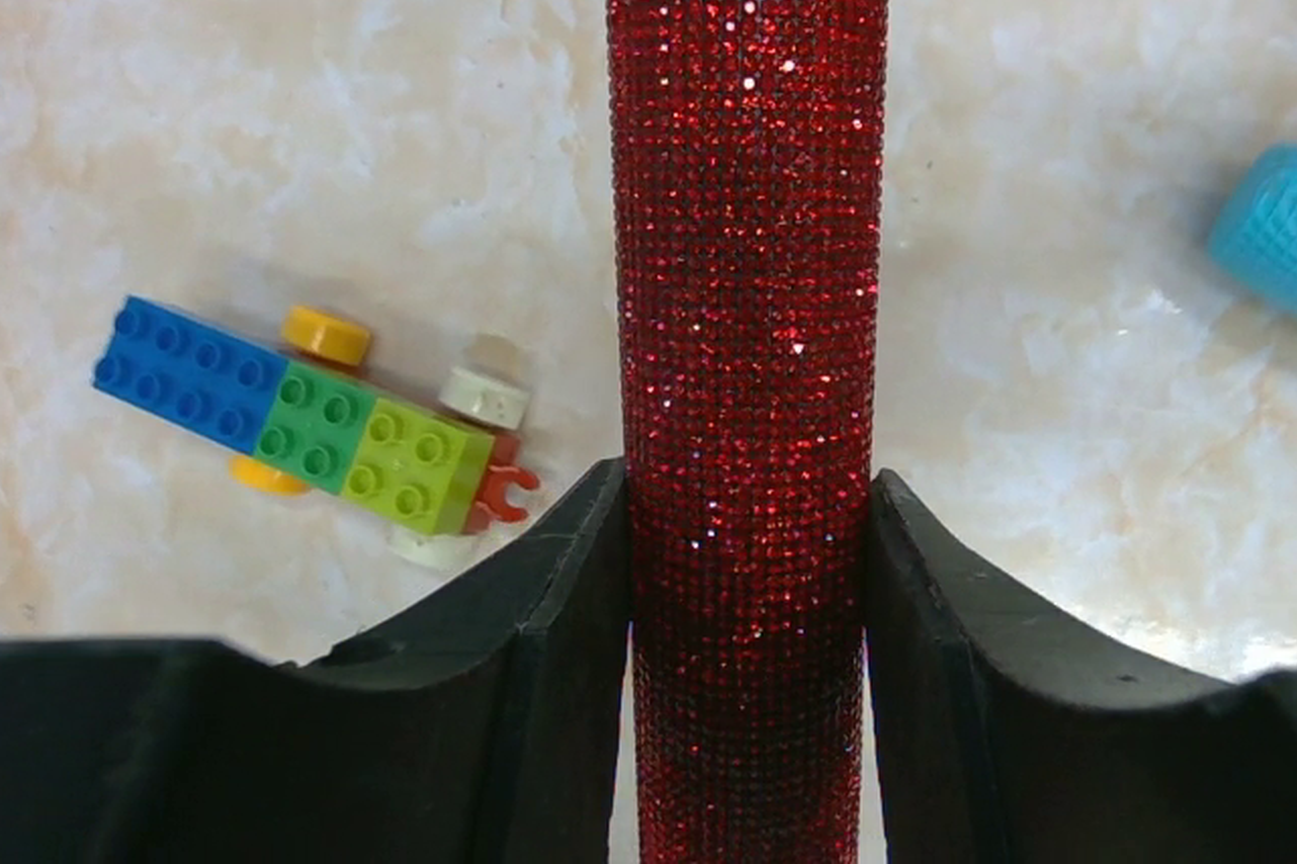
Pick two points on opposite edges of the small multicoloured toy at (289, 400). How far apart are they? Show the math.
True size ≈ 14.4 cm
Edges: (111, 341), (539, 483)
Apparent size = sqrt((539 - 111)^2 + (483 - 341)^2) = 451 px
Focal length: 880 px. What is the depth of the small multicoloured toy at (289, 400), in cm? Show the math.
Depth = focal length * true size / apparent size = 880 * 14.4 / 451 = 28.1 cm
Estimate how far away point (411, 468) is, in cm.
25.3
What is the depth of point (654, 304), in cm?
11.8
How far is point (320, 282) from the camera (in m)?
0.32
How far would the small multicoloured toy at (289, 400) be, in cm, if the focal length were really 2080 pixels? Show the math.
Depth = focal length * true size / apparent size = 2080 * 14.4 / 451 = 66.4 cm
